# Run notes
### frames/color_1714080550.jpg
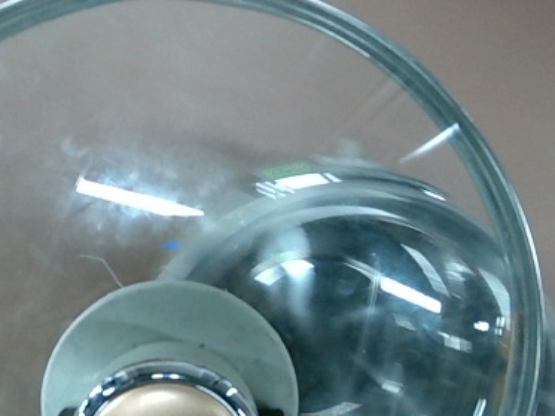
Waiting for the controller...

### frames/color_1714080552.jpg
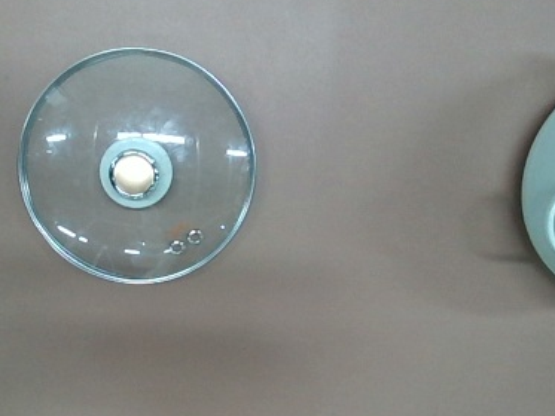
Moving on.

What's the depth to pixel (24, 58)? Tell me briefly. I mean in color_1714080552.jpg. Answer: The camera sees pixel (24, 58) at a depth of 54.7 cm.
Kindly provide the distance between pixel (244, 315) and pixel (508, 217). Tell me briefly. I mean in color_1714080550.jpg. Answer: Between pixel (244, 315) and pixel (508, 217), the distance is 9.9 cm.
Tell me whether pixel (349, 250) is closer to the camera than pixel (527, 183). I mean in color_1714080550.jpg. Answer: Yes
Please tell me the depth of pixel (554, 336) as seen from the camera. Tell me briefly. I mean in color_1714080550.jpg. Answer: Relative to the camera, pixel (554, 336) sits at a depth of 47.6 cm.
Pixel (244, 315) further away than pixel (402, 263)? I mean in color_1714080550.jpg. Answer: No
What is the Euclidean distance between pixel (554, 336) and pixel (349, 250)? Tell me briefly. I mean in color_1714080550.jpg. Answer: The segment joining pixel (554, 336) and pixel (349, 250) has a length of 32.9 cm.
